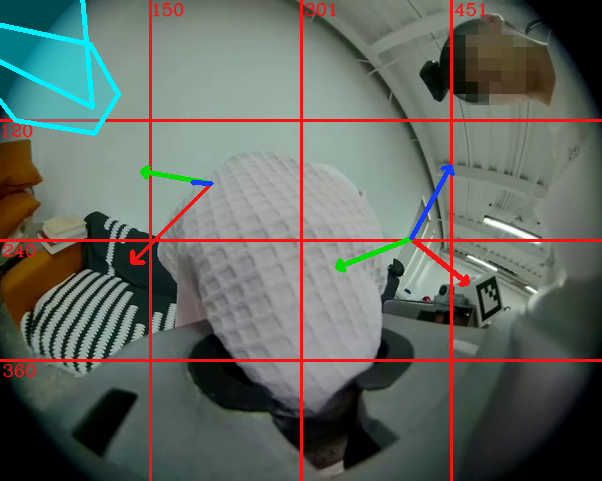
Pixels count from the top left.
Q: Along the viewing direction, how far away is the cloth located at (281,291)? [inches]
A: Estimated at 2.3 inches.
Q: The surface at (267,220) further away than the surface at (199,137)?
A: No
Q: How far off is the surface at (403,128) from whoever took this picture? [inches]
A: Close to 51.0 inches.
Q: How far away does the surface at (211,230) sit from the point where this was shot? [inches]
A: Looks like 2.5 inches.
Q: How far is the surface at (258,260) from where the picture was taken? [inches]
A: 2.4 inches.
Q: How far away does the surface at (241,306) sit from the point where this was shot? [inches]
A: About 2.3 inches.
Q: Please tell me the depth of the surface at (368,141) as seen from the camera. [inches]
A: About 43.6 inches.
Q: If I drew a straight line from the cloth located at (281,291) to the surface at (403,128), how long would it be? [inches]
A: I'd say 90.2 inches.
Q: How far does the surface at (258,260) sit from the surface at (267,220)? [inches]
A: Best guess: 0.8 inches.
